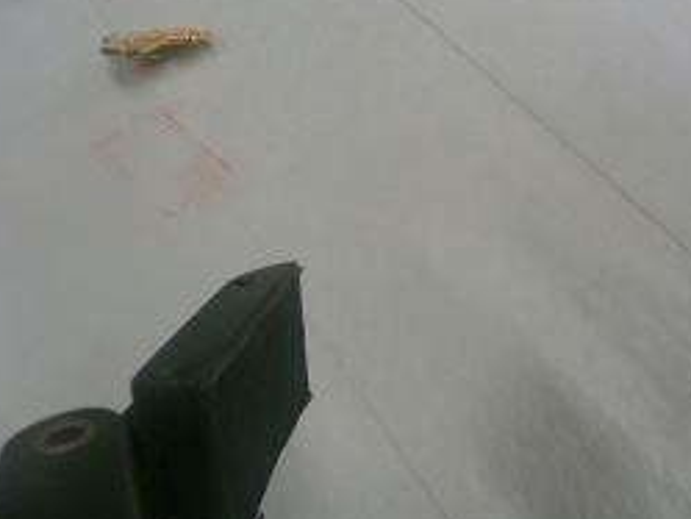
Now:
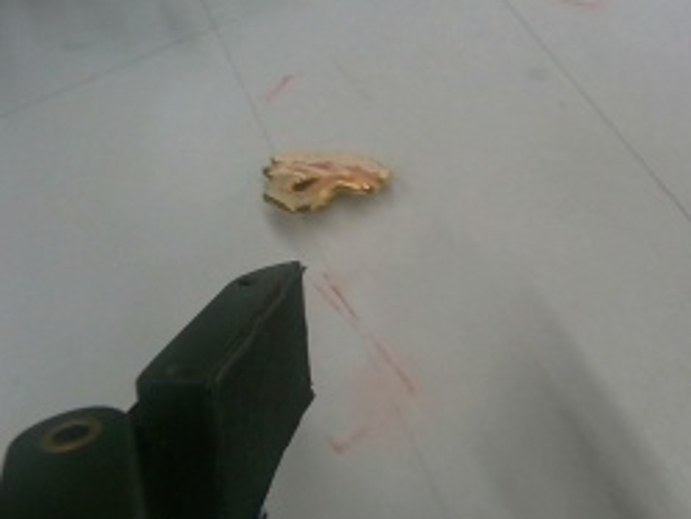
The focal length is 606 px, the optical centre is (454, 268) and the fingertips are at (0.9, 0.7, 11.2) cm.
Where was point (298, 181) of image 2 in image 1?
[131, 40]
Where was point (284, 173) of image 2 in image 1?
[120, 38]
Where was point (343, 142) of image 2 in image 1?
[171, 21]
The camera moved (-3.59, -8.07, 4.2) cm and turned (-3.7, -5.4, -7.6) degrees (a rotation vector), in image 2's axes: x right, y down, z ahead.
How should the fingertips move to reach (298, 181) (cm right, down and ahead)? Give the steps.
In image 1: (131, 40)
Lens distortion: small
Corrected for the turn = (131, 40) rotated by (3.7, 5.4, 7.6) degrees = (227, -32)
Disparity in y = -32 - 181 = -213 px
Pixels from centre = -32 - 268 = -300 px
Depth = (focal length * move down - pixels from centre * move ahead) / disparity = (606 * (-8.07) - (-300) * 4.2) / (-213) = (-4890.42 - (-1260)) / (-213) = -3630.42 / (-213) = 17.0 cm
Right of the camera = (x - centre x) * depth / focal length = (298 - 454) * 17.0 / 606 = -4.4 cm
Down from the camera = (y - centre y) * depth / focal length = (181 - 268) * 17.0 / 606 = -2.4 cm
From the fingertips = (right, down, depth) - fingertips = (-4.4, -2.4, 17.0) - (0.9, 0.7, 11.2) = (-5.3, -3.1, 5.8) cm
Between the fingers? no
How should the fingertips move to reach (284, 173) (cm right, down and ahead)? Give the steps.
In image 1: (120, 38)
Lens distortion: small
Corrected for the turn = (120, 38) rotated by (3.7, 5.4, 7.6) degrees = (217, -35)
Disparity in y = -35 - 173 = -208 px
Pixels from centre = -35 - 268 = -303 px
Depth = (focal length * move down - pixels from centre * move ahead) / disparity = (606 * (-8.07) - (-303) * 4.2) / (-208) = (-4890.42 - (-1272.6)) / (-208) = -3617.82 / (-208) = 17.4 cm
Right of the camera = (x - centre x) * depth / focal length = (284 - 454) * 17.4 / 606 = -4.9 cm
Down from the camera = (y - centre y) * depth / focal length = (173 - 268) * 17.4 / 606 = -2.7 cm
From the fingertips = (right, down, depth) - fingertips = (-4.9, -2.7, 17.4) - (0.9, 0.7, 11.2) = (-5.8, -3.4, 6.2) cm
Between the fingers? no
